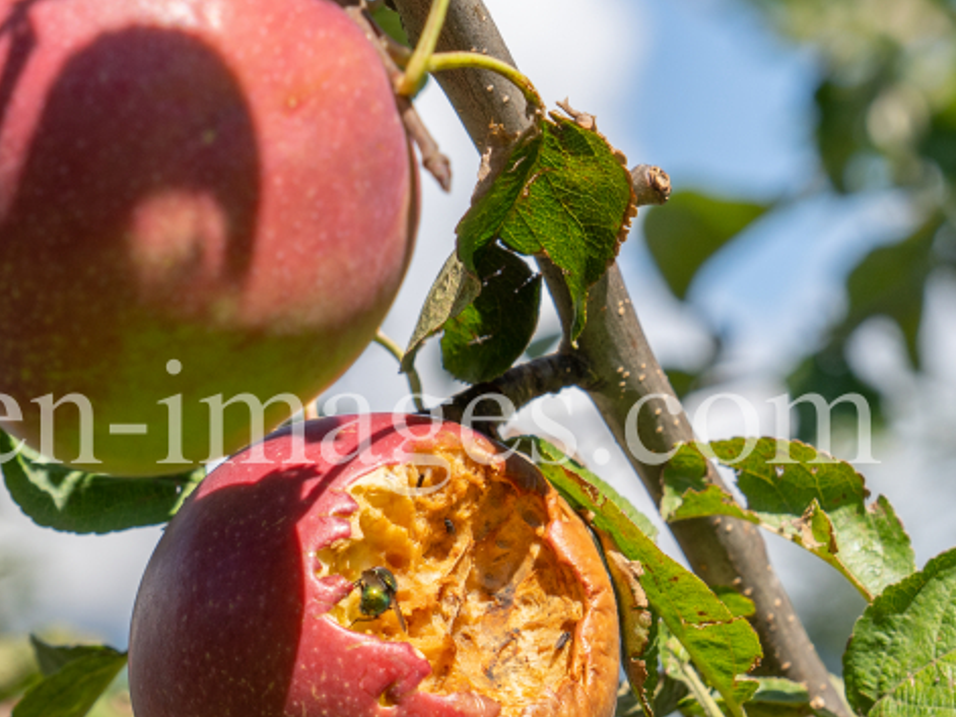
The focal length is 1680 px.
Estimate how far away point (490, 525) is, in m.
0.256
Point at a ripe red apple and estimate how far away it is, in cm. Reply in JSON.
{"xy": [137, 175], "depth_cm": 19.6}
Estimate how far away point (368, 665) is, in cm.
23.4
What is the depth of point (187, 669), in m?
0.241
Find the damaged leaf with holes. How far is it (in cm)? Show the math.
Position in the image: (557, 206)
Opposite edges: (520, 346), (587, 118)
Size in pixels = sqrt((587 - 520)^2 + (346 - 118)^2) = 238 px
True size: about 3.3 cm
Distance = focal length * true size / size in pixels = 1680 * 3.3 / 238 = 23.3 cm
